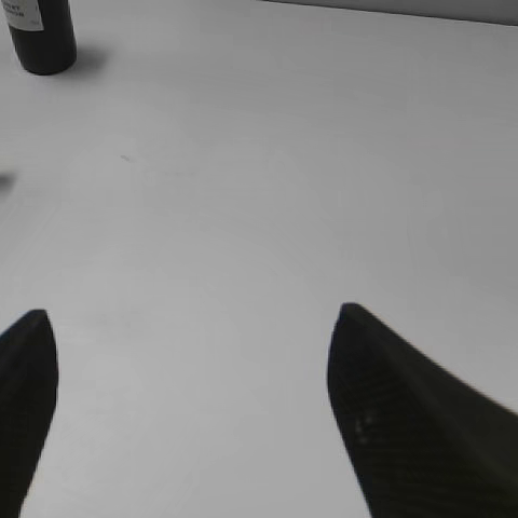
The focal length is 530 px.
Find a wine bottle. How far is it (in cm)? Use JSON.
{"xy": [40, 24], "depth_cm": 48.3}
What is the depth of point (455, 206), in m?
0.421
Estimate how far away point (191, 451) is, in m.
0.302
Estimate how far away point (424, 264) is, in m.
0.385
